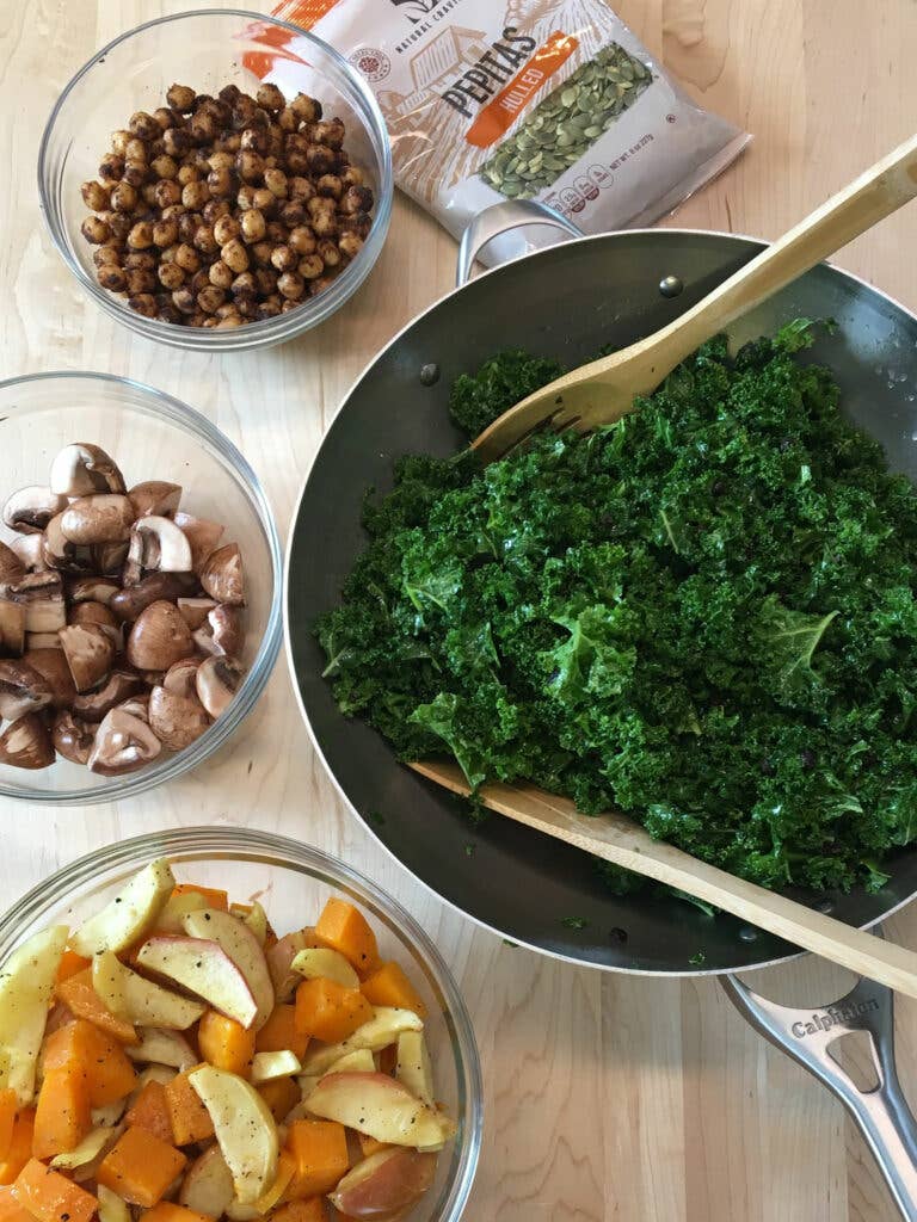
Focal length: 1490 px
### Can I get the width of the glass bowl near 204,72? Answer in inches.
7.0 inches

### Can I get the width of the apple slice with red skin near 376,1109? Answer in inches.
1.0 inches

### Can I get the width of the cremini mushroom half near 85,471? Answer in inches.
1.3 inches

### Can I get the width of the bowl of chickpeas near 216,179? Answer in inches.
6.7 inches

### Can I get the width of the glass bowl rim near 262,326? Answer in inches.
6.7 inches

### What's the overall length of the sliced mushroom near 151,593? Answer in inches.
1.7 inches

